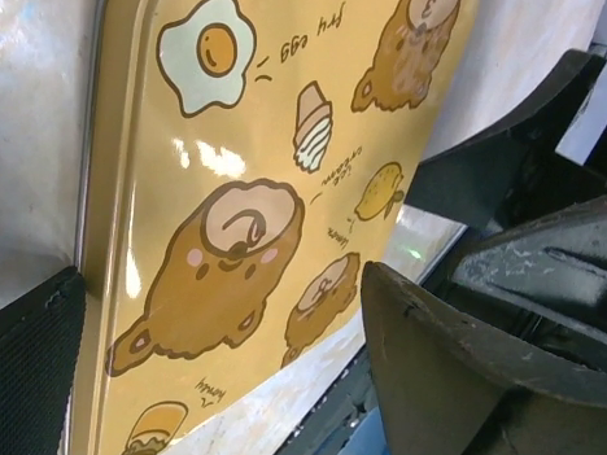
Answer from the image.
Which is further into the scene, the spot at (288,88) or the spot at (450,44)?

spot at (450,44)

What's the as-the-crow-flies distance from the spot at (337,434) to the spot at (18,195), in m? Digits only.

0.380

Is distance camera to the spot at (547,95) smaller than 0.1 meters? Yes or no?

no

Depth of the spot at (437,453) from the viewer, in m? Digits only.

0.103

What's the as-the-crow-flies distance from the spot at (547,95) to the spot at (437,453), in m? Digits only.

0.241

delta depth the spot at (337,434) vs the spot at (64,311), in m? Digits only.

0.329

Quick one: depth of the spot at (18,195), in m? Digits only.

0.120

